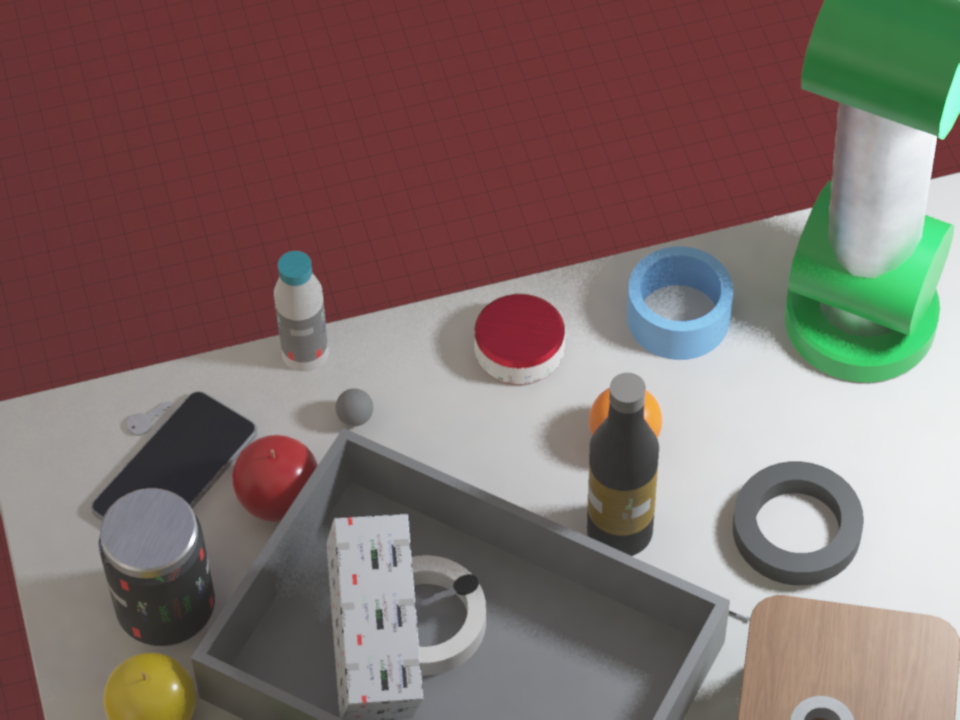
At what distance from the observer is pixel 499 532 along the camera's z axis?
2.381m

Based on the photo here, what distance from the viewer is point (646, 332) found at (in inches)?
98.57

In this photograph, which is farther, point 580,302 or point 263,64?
point 263,64

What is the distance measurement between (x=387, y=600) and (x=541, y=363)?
34.2cm

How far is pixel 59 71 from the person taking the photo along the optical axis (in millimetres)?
3759

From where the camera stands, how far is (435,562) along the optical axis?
237.0 centimetres

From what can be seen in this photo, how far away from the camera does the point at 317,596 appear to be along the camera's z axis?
2380mm

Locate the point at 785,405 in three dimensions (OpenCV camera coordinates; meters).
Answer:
(0.283, 0.042, 2.489)

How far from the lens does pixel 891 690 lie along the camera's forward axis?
2223 mm

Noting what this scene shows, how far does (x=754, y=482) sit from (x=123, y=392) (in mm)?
593

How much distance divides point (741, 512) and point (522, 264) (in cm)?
120.4

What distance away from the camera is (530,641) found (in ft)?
7.715

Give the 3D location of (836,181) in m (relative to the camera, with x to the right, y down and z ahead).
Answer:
(0.307, -0.154, 2.316)

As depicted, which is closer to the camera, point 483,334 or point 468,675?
point 468,675

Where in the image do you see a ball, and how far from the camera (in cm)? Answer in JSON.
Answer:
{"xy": [354, 407], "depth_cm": 245.7}

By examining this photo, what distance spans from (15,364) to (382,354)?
108.1cm

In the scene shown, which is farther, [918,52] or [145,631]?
[145,631]

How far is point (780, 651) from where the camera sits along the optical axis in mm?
2245
